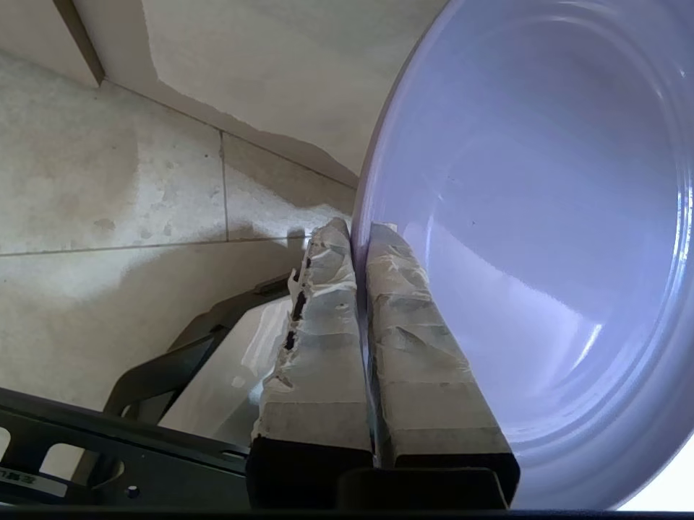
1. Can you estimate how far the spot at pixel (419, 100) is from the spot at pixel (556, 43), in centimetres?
approx. 6.1 centimetres
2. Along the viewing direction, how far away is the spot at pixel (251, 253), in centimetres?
approx. 67.6 centimetres
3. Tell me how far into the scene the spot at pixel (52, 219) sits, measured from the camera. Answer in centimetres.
approx. 57.7 centimetres
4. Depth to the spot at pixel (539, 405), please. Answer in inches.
approx. 7.7 inches
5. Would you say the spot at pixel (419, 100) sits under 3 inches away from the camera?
no
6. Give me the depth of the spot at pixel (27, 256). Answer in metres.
approx. 0.571 metres
